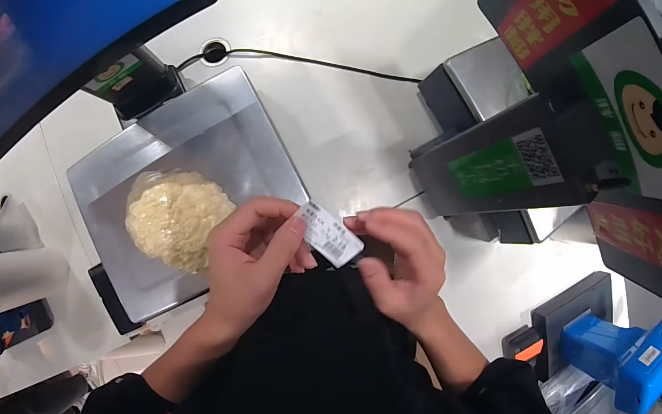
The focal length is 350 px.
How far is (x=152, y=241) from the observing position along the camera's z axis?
402 millimetres

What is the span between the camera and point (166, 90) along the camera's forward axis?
56.0 cm

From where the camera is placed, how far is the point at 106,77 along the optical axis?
0.424 meters

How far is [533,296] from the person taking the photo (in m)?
0.703

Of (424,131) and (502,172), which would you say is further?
(424,131)

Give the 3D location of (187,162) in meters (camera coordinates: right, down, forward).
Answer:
(-0.219, -0.069, 0.508)

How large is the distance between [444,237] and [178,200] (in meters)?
0.485

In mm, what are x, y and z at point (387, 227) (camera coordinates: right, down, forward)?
(45, 16, 283)

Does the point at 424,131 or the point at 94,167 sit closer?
the point at 94,167

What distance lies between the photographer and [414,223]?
0.286m

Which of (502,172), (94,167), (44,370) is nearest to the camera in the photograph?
(502,172)

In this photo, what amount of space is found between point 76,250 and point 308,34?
674mm

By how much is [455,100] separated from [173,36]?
1.853ft

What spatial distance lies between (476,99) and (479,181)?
15.9cm

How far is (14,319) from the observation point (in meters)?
0.496

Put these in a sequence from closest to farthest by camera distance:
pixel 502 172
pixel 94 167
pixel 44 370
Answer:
pixel 502 172
pixel 94 167
pixel 44 370

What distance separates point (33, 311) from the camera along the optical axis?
1.764 ft

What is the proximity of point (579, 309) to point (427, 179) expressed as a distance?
0.480m

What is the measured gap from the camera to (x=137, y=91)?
527 millimetres

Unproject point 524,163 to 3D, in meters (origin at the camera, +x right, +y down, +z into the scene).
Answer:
(0.209, -0.047, 0.338)

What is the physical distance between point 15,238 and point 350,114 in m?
0.747

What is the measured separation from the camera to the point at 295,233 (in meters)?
0.273
